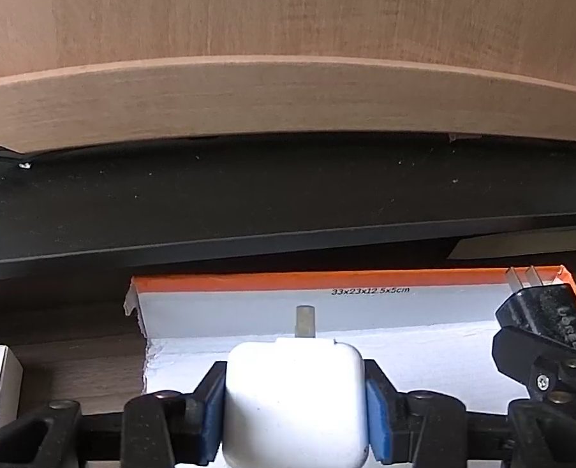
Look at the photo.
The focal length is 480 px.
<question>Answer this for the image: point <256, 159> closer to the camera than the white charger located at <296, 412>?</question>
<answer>No.</answer>
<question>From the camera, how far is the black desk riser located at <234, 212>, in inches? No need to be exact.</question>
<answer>8in.</answer>
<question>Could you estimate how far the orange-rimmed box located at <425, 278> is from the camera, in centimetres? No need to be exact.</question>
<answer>22cm.</answer>
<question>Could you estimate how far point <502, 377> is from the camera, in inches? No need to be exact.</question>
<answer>9in.</answer>
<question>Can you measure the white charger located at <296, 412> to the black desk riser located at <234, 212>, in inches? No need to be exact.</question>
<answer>4in.</answer>
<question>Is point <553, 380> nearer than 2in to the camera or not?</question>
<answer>No.</answer>
